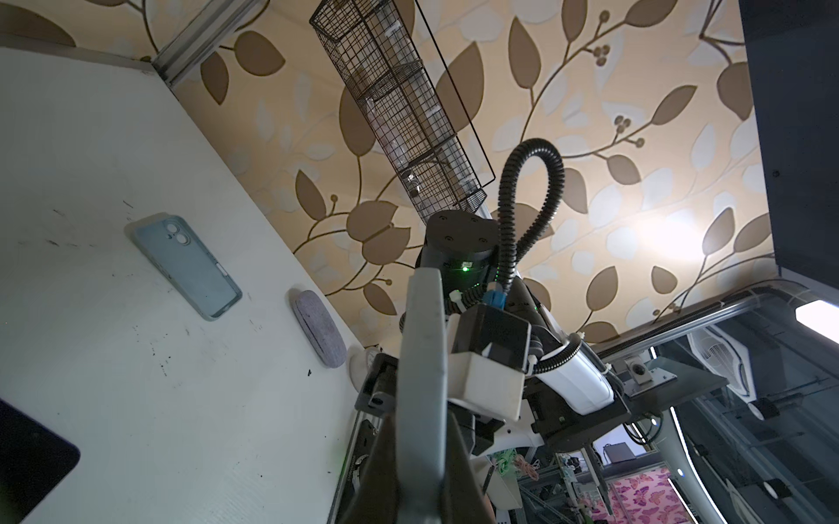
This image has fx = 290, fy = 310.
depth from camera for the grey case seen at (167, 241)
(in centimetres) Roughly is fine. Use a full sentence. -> In this image, the depth of the grey case seen at (167, 241) is roughly 42 centimetres.
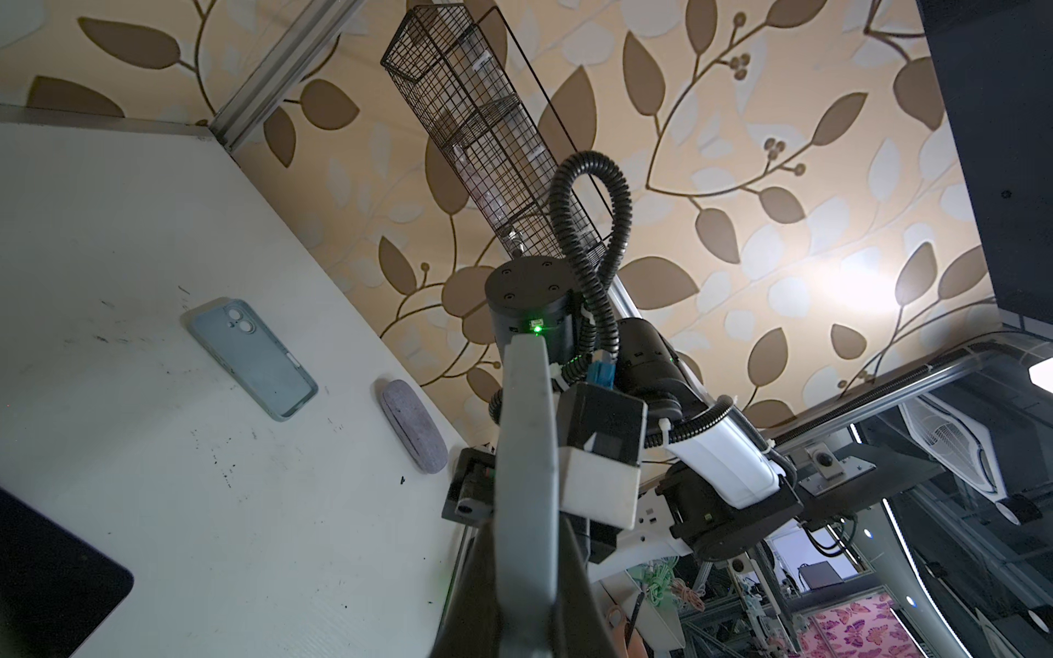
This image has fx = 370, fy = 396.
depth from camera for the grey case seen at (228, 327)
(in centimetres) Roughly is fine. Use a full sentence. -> In this image, the depth of the grey case seen at (228, 327) is roughly 45 centimetres.
